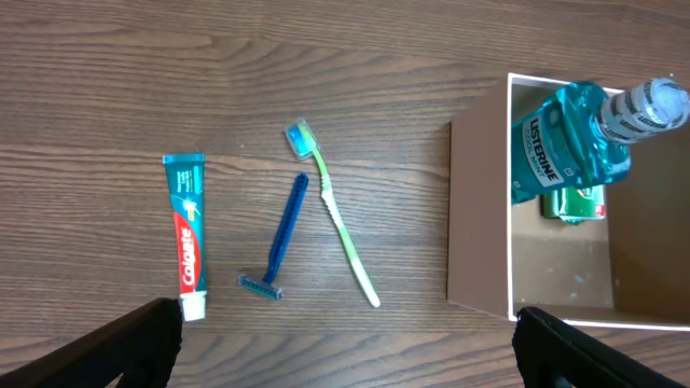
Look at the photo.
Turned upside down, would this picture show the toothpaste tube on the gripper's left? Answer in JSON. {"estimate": "no"}
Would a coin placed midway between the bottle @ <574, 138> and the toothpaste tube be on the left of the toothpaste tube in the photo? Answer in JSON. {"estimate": "no"}
